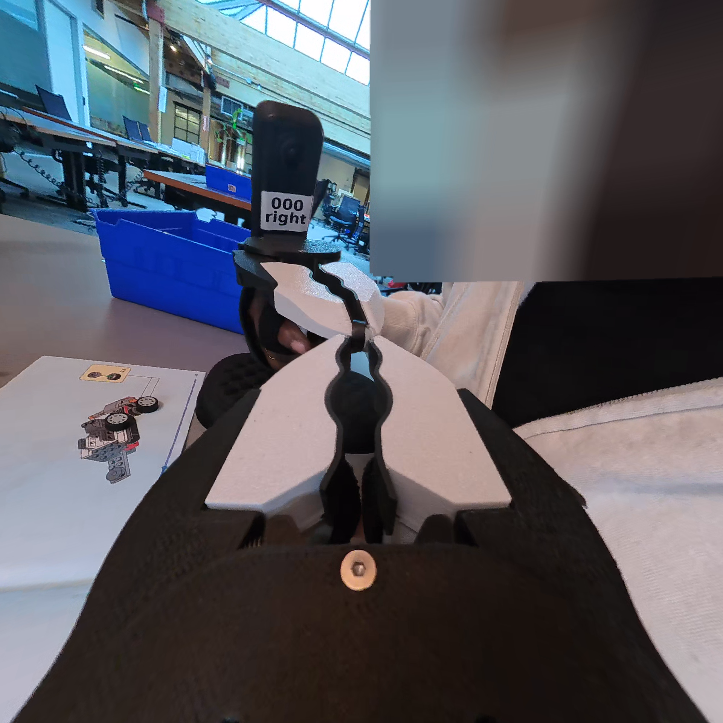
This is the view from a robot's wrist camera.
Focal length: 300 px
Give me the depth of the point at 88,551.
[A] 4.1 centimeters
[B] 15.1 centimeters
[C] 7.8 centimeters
B
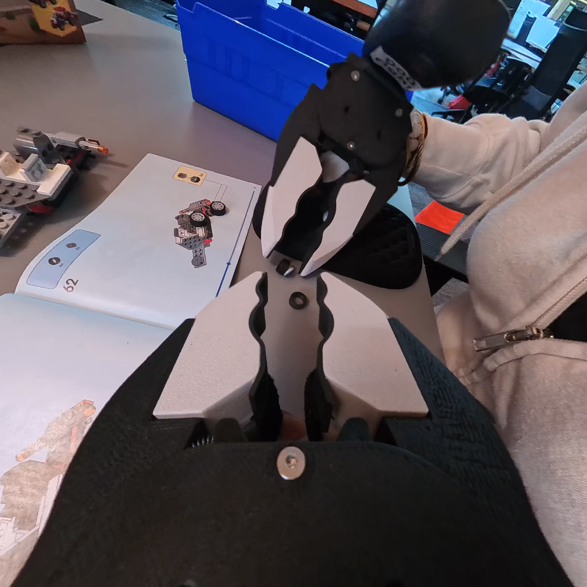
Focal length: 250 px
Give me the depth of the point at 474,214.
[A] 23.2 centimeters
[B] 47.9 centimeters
A
